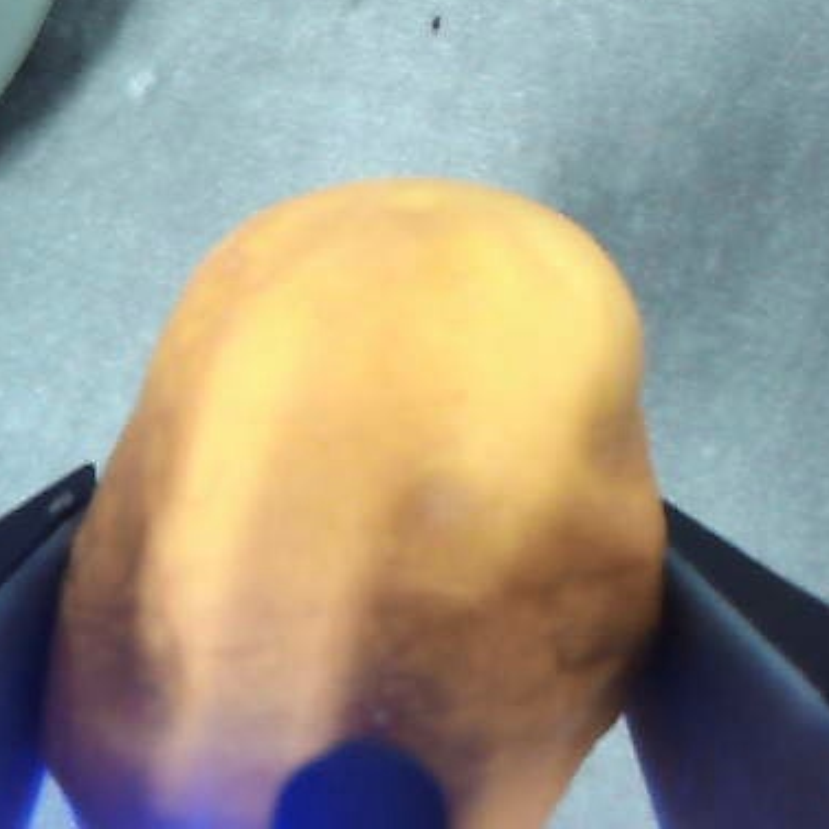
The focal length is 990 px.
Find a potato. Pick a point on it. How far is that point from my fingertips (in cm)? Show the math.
Where the fingertips would meet: at (344, 489), depth ≈ 13.4 cm
Potato: at (370, 480), depth ≈ 8.3 cm
Forward = object depth − fingertip depth = 8.3 − 13.4 = -5.1 cm
Right of the fingertips ≈ 0.2 cm
Down from the fingertips ≈ -1.1 cm
Distance = √(forward² + right² + down²) = √((-5.1)² + 0.2² + (-1.1)²) = 5.2 cm
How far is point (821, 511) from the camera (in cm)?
25.3
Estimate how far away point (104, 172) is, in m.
0.289
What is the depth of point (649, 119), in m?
0.271
